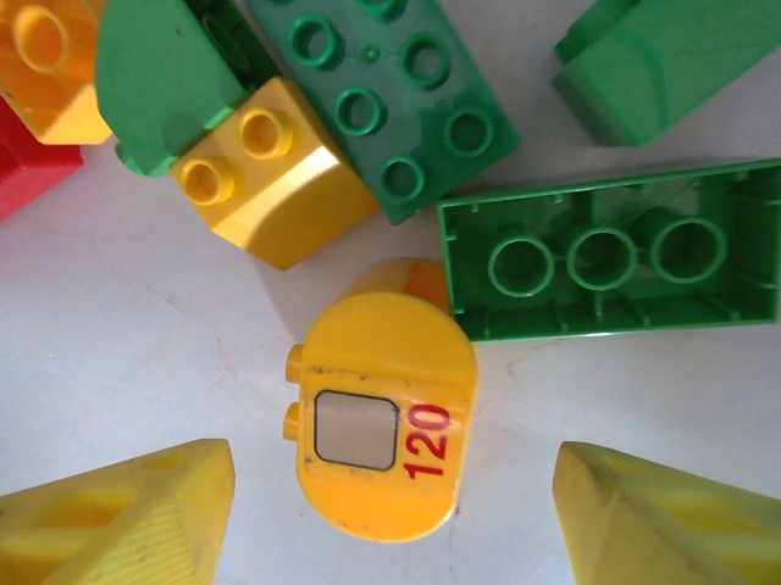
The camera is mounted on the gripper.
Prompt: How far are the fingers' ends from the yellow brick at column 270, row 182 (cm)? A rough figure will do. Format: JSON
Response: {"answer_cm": 6}

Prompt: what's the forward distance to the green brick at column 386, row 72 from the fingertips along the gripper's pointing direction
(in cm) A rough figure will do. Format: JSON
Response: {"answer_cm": 3}

